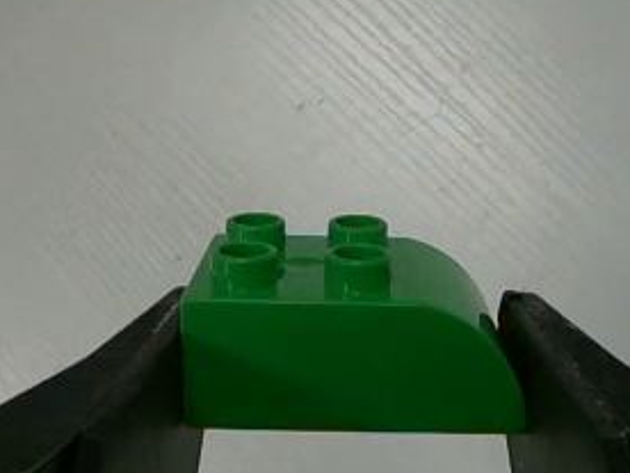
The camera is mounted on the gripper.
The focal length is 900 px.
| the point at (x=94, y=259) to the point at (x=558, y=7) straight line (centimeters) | 18.6 |
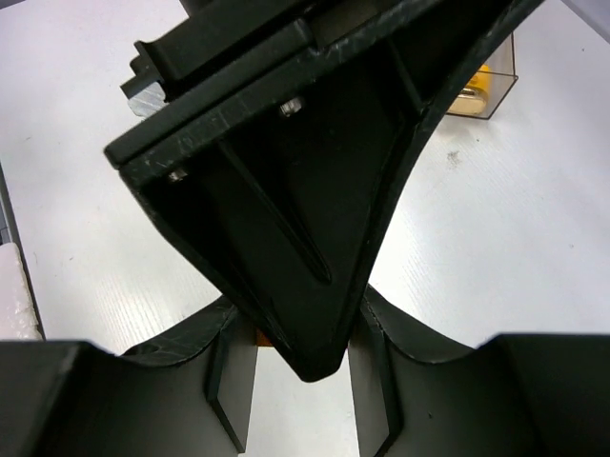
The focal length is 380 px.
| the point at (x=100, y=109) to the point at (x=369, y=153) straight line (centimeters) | 44.2 |
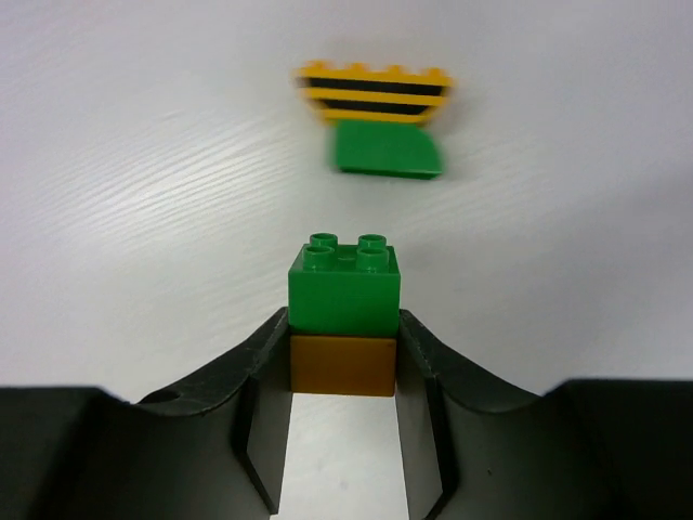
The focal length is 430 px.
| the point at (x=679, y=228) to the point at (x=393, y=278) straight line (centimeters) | 15.4 |
